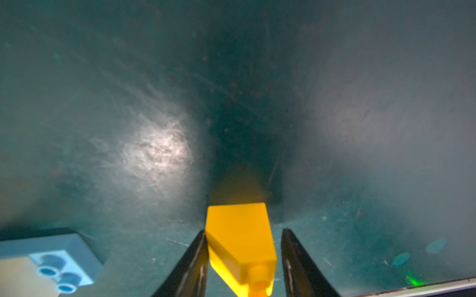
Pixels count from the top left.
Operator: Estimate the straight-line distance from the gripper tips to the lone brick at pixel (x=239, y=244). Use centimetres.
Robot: 2.1 centimetres, roughly.
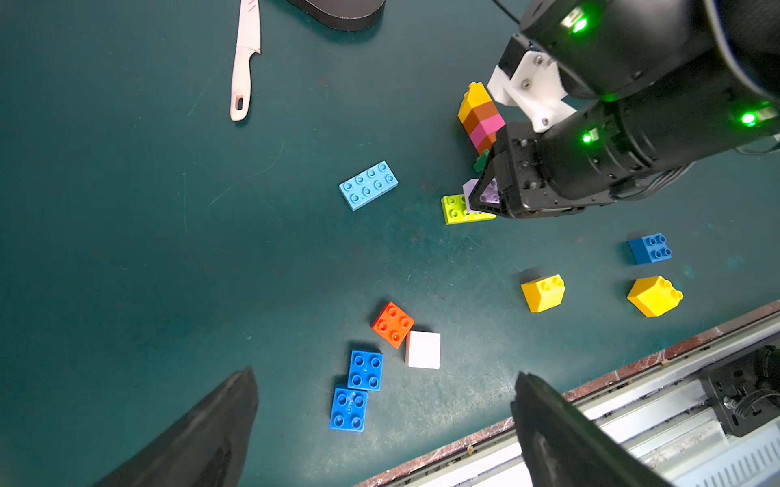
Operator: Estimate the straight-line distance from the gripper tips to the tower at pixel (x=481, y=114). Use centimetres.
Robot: 32.4 centimetres, roughly.
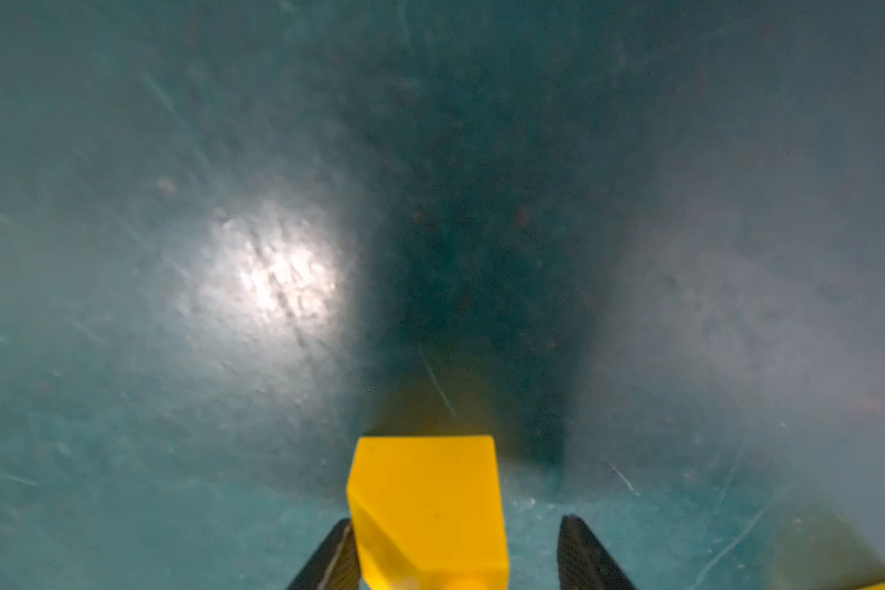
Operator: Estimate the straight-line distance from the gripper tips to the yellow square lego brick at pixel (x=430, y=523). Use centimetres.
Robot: 2.6 centimetres, roughly.
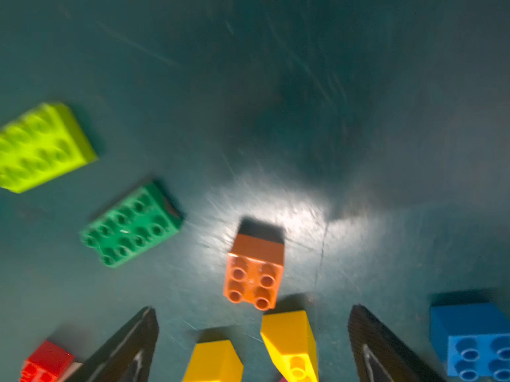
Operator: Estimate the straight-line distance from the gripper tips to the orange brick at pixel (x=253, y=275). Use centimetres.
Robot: 3.6 centimetres, roughly.
